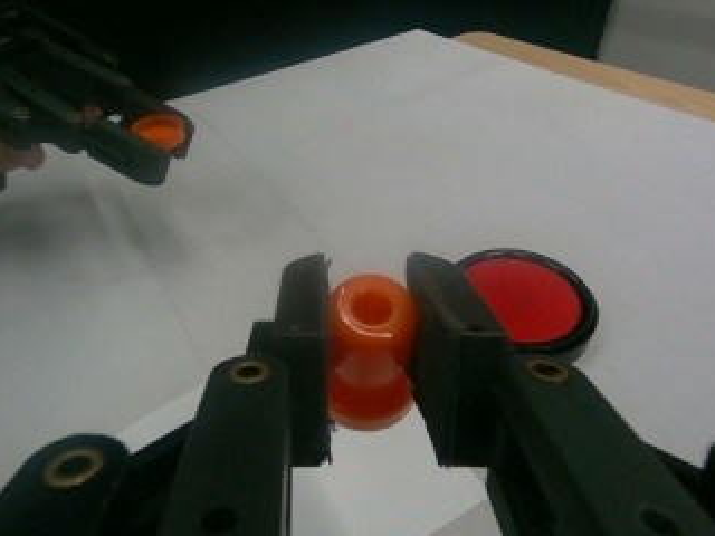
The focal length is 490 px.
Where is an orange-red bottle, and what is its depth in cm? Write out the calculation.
Location: (374, 313)
Edges: (374, 275), (374, 429)
Apparent size = 429 - 275 = 154 px
Real size ≈ 3.0 cm
Distance = focal length × real size / apparent size = 490 × 3.0 / 154 = 9.5 cm
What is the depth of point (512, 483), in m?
0.068
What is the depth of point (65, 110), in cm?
23.1
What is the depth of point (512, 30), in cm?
123.6
